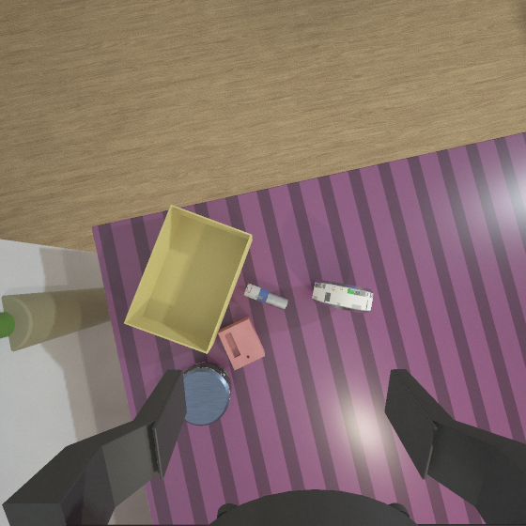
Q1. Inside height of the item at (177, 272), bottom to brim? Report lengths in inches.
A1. Approx. 2.1 inches

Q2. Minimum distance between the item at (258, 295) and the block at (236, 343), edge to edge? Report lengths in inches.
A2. Approx. 1.2 inches

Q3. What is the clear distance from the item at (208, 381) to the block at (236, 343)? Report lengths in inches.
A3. Approx. 0.7 inches

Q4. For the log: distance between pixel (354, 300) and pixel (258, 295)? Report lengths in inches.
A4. Approx. 5.6 inches

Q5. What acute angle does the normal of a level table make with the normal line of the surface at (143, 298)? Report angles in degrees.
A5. Approx. 90 degrees

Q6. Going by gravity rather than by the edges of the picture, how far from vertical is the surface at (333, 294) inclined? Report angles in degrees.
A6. Approx. 56 degrees

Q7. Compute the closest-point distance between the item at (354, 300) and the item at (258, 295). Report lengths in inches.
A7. Approx. 1.5 inches

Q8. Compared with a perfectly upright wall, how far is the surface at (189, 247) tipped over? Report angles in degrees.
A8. Approx. 90 degrees

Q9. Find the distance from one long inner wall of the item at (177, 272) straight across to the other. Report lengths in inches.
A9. Approx. 4.8 inches

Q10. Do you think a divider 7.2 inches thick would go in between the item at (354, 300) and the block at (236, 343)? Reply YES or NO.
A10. NO

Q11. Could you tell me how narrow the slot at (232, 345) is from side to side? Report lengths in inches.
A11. Approx. 0.4 inches

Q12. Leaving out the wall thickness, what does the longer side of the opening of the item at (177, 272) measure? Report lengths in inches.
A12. Approx. 7.0 inches

